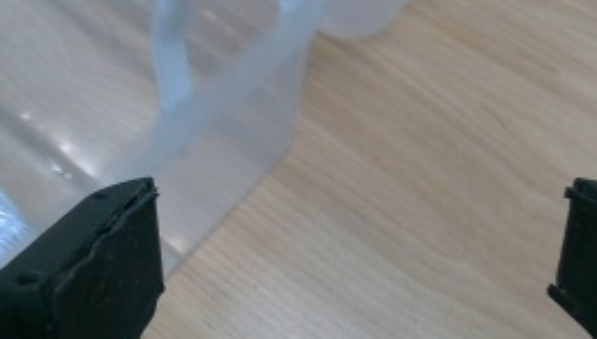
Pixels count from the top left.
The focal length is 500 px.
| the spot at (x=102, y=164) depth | 9.9 inches |
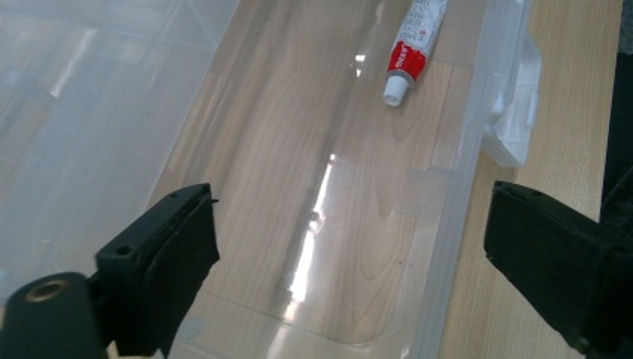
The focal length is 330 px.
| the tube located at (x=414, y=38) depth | 9.4 inches |
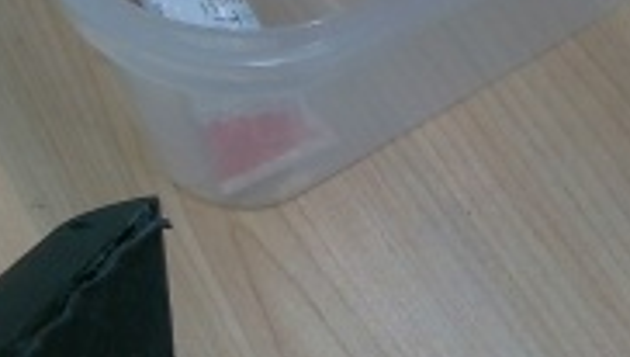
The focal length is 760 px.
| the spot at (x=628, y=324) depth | 8.3 inches |
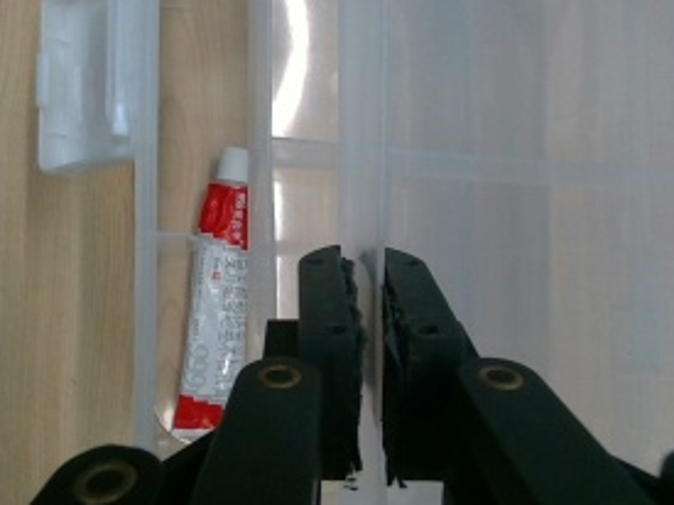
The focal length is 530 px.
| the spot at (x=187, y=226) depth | 9.8 inches |
